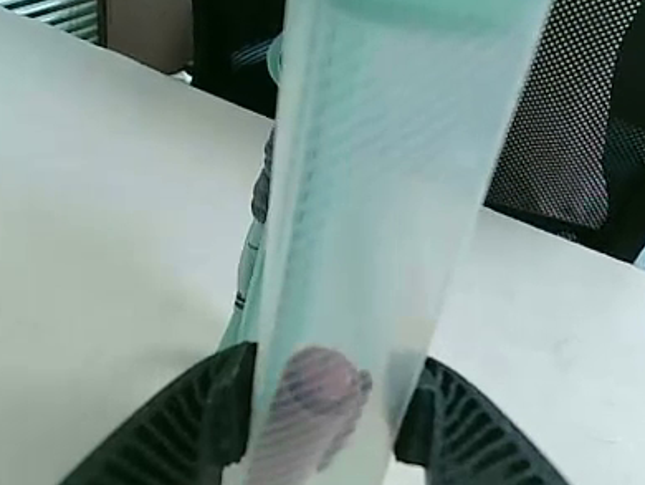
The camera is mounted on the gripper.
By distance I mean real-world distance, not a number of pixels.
Pixel (270, 419) lies at a distance from pixel (323, 394) of about 1 centimetre.
Depth-wise, of pixel (121, 277) and pixel (630, 341), the nearer is pixel (121, 277).
Looking at pixel (17, 126) and pixel (40, 262), the one further back is pixel (17, 126).
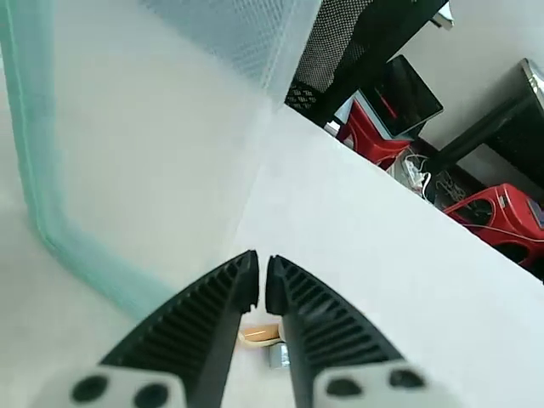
Pixel (98, 304) lies at a distance from pixel (297, 315) of about 18 centimetres.
Depth-wise, of pixel (297, 315) and pixel (98, 304), the nearer is pixel (297, 315).
Looking at pixel (130, 308) and pixel (383, 320), the one further back is pixel (383, 320).
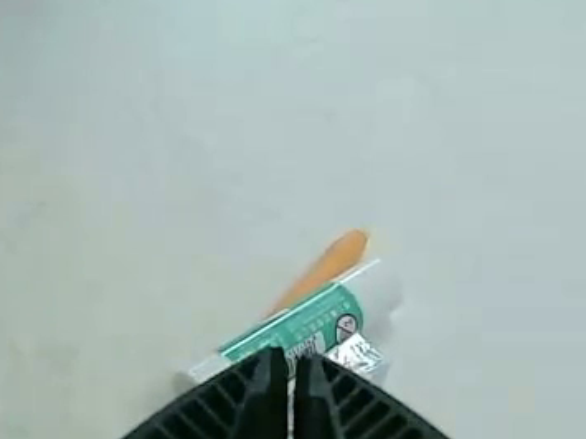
Pixel (312, 241) lies at a distance from pixel (218, 33) of about 15 centimetres.
Depth-wise, of pixel (218, 33) and pixel (383, 347), the nearer is pixel (383, 347).
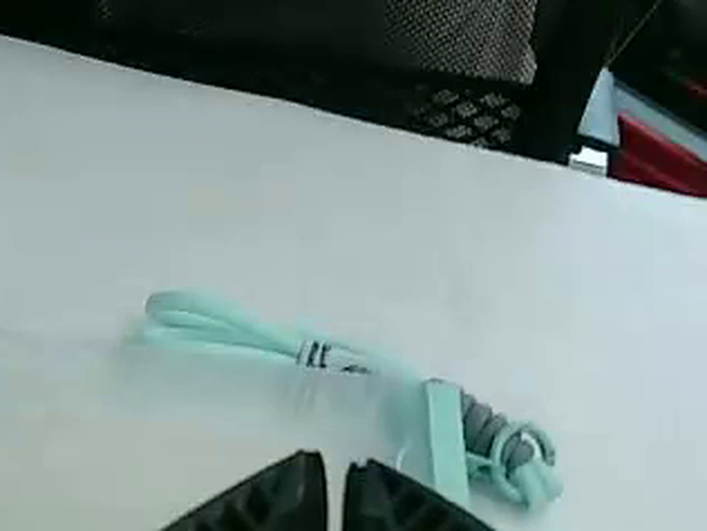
Pixel (582, 527) lies at a distance from pixel (439, 458) of about 6 centimetres.
Depth-wise, of pixel (256, 229) and pixel (236, 350), the nearer is pixel (236, 350).
